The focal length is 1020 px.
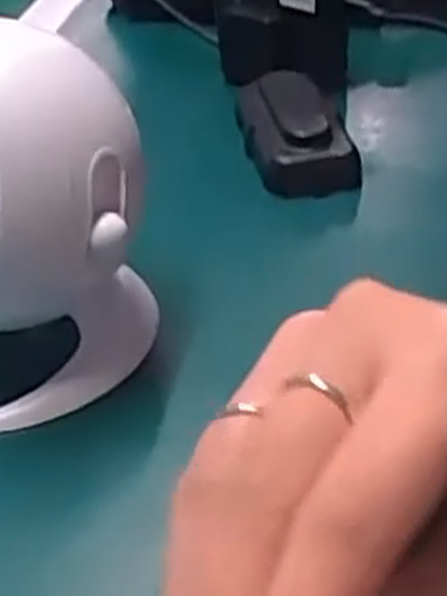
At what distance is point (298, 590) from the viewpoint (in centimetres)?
17.1

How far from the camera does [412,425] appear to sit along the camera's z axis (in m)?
0.184

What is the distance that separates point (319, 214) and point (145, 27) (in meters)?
0.279

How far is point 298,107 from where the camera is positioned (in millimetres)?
551

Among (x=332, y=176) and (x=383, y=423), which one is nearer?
(x=383, y=423)

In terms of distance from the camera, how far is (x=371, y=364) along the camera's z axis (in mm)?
197

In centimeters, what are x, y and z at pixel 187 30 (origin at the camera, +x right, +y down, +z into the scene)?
(-2.3, -17.4, 69.3)

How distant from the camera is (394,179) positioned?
54.3 centimetres

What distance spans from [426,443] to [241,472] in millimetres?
35

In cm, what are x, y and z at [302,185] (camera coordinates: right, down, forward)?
(4.1, -5.7, 53.0)

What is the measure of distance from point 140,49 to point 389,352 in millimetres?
575

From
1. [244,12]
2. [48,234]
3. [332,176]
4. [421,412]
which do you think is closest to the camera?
[421,412]

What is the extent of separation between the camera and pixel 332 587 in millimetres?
171

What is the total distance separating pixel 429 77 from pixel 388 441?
19.76 inches

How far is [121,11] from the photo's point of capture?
0.760 metres

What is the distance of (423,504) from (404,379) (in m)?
0.025

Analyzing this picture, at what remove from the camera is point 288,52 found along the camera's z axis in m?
0.625

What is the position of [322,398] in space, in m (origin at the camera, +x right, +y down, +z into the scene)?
(0.019, 0.019, 0.194)

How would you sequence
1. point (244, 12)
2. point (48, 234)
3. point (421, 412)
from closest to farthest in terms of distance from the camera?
point (421, 412) → point (48, 234) → point (244, 12)

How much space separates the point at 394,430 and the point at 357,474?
0.011 meters

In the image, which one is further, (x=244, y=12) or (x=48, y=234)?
(x=244, y=12)

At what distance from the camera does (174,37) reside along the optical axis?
70.9 centimetres
